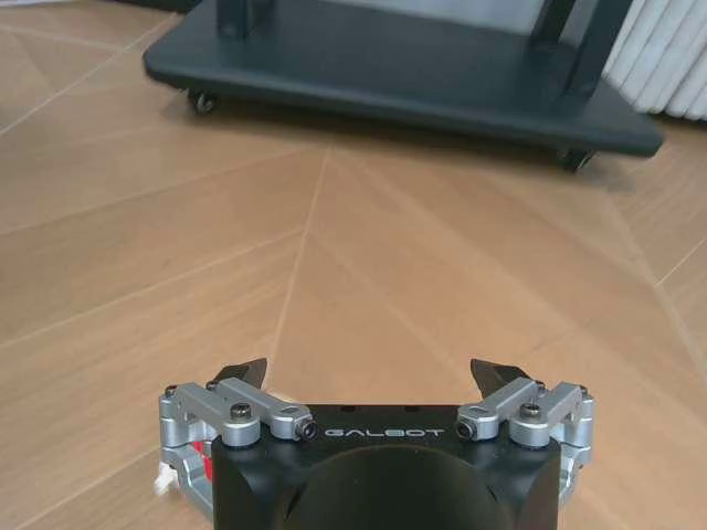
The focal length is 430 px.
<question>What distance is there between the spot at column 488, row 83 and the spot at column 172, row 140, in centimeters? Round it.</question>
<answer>Around 45 cm.</answer>
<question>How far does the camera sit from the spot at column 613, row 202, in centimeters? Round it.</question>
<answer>Around 60 cm.</answer>
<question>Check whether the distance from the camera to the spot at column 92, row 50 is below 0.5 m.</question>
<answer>No.</answer>
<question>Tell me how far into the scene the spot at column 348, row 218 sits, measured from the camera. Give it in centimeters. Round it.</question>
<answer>Around 49 cm.</answer>
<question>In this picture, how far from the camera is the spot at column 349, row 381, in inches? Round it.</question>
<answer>Around 14 in.</answer>
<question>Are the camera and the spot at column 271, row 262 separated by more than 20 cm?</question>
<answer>Yes.</answer>
